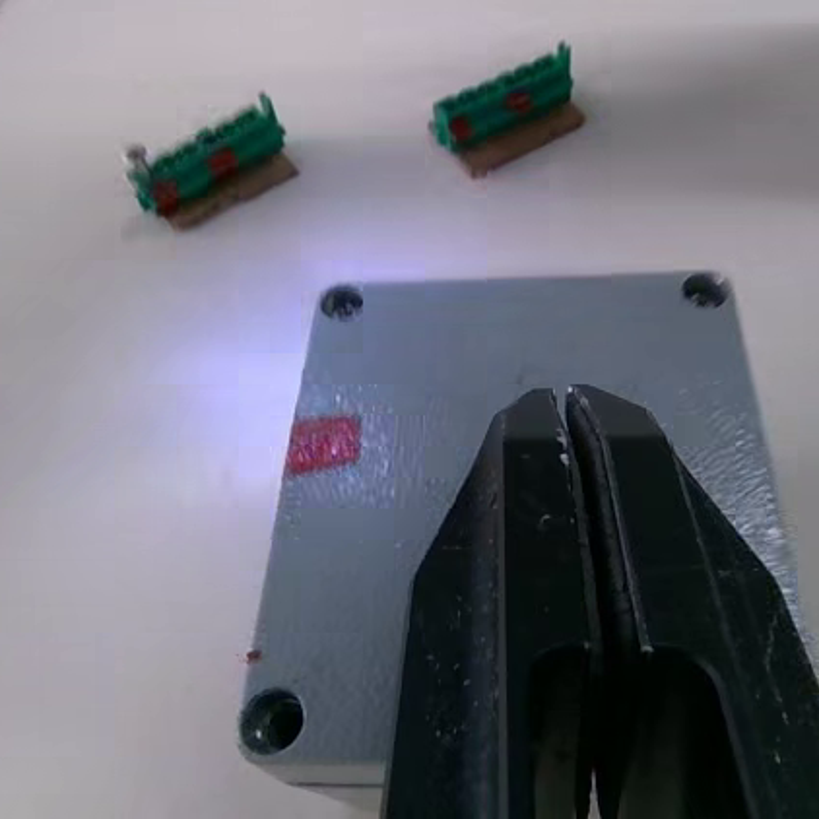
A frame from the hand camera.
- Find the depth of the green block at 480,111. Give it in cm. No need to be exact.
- approximately 23 cm
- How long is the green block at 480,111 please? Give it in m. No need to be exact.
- approximately 0.05 m
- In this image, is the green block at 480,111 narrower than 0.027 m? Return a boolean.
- true
